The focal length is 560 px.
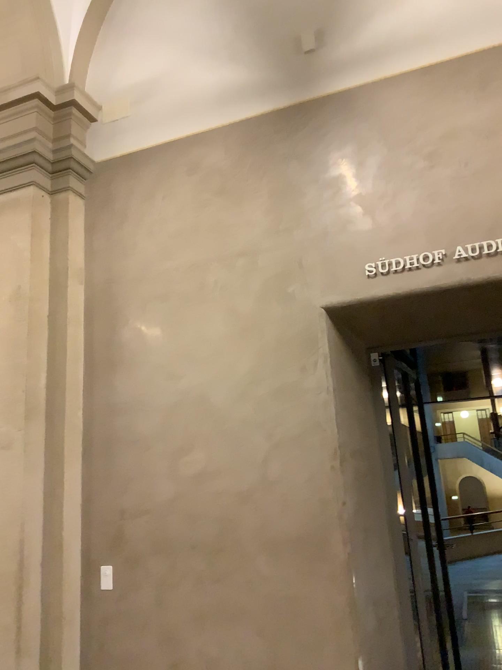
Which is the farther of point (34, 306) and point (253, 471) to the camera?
point (34, 306)

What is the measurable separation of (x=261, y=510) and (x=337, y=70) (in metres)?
2.96

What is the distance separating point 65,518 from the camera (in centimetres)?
370

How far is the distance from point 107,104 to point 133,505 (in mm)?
3134

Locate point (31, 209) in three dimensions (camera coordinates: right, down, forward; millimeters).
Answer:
(-1637, -887, 4168)

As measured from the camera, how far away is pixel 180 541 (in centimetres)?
351

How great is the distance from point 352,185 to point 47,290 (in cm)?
226

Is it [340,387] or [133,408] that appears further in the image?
[133,408]

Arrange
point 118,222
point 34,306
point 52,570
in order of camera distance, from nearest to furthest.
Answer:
point 52,570 → point 34,306 → point 118,222

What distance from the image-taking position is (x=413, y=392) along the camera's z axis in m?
4.61

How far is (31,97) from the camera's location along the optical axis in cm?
434

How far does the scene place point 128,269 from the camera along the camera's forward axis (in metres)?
4.11

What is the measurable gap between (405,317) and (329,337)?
511 millimetres

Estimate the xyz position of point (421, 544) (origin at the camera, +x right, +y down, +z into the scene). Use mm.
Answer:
(1337, 1691, 4348)

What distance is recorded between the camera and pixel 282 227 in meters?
3.73

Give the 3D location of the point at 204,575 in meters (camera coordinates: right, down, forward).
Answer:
(-0.28, 1.52, 3.41)

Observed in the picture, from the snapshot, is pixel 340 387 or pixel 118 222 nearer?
pixel 340 387

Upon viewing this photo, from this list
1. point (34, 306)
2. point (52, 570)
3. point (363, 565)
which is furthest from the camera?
point (34, 306)

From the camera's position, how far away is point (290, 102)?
3.91 meters

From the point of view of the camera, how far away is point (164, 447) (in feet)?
12.1

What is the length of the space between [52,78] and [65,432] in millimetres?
2716

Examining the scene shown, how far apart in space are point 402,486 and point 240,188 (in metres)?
2.57

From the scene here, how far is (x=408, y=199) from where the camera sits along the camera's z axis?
346cm
